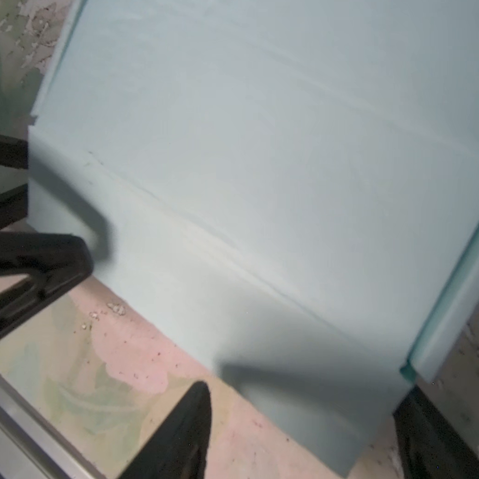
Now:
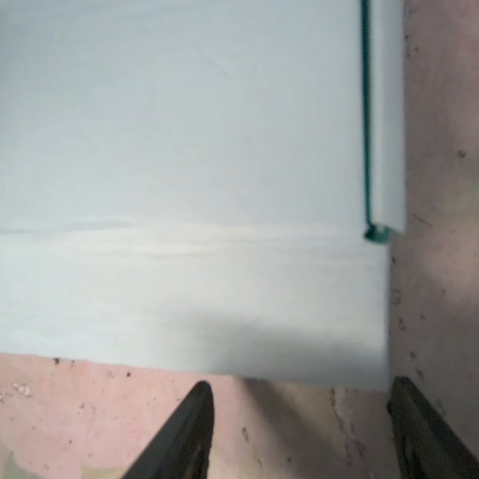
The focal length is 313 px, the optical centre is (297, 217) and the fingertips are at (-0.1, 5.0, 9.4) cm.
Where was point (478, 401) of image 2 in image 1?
out of view
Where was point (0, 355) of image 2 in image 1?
[97, 280]
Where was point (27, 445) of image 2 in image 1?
[119, 357]
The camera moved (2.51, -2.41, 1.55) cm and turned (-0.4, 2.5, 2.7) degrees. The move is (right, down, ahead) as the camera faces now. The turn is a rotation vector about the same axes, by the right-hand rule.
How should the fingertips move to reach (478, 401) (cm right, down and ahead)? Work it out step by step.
Match in image 1: out of view, so can't triangulate
Depth by eye ≈ 9.2 cm
Right of the camera ≈ 5.3 cm
Down from the camera ≈ 5.0 cm
From the fingertips = (right, down, depth) - fingertips = (5.3, 5.0, 9.2) - (-0.1, 5.0, 9.4) = (5.4, 0.0, -0.2) cm
If I closed now, would that point be between the fingertips? no
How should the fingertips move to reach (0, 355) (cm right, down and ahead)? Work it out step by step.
Match in image 1: (97, 280)
Lens distortion: small
Corrected for the turn = (97, 280) rotated by (0.4, -2.5, -2.7) degrees = (81, 289)
Shift in x = 81 - 0 = 81 px
Pixels from centre = 81 - 297 = -216 px
Depth = (focal length · move right - pixels from centre · move ahead) / shift = (313 · 2.51 - (-216) · 1.55) / 81 = (785.63 - (-334.8)) / 81 = 1120.43 / 81 = 13.8 cm
Right of the camera ≈ -13.2 cm
Down from the camera ≈ 5.7 cm
From the fingertips = (right, down, depth) - fingertips = (-13.2, 5.7, 13.8) - (-0.1, 5.0, 9.4) = (-13.1, 0.7, 4.4) cm
If I closed now, would that point be between the fingertips? no
